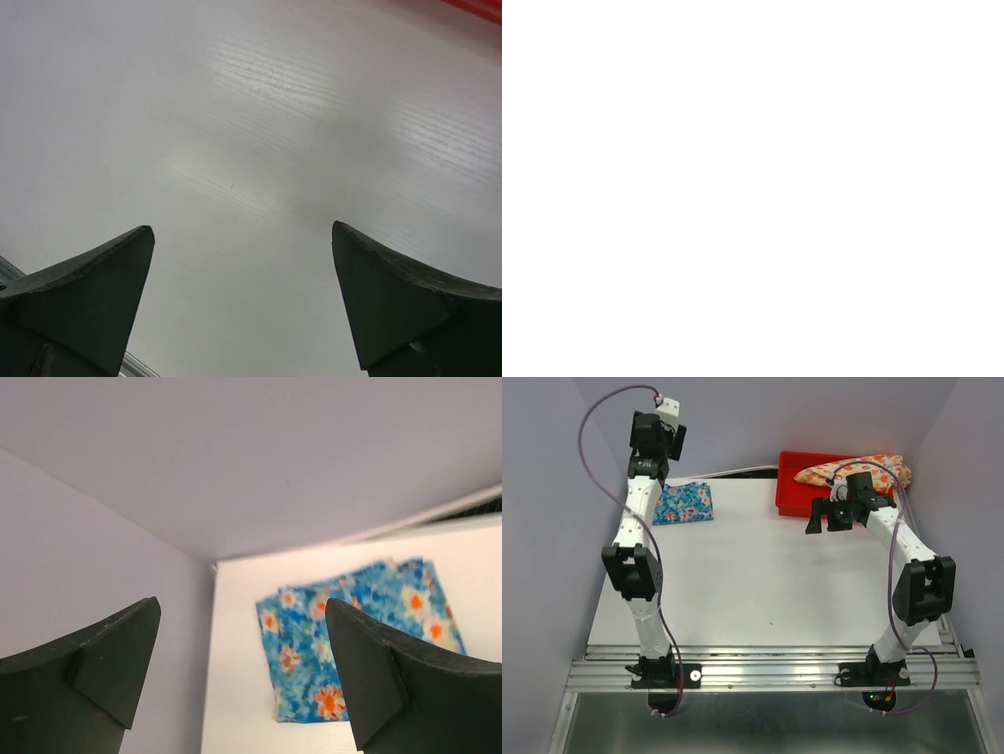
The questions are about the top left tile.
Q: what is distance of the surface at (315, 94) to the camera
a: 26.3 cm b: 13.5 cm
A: a
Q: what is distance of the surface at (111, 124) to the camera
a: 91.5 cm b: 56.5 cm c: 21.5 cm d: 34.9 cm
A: d
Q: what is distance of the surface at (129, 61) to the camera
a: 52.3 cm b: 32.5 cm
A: b
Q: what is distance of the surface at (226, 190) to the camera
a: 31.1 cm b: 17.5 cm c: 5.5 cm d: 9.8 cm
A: a
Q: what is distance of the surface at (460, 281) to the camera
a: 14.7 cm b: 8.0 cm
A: b
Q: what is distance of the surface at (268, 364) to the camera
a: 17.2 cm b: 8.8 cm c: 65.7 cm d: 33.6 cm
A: d
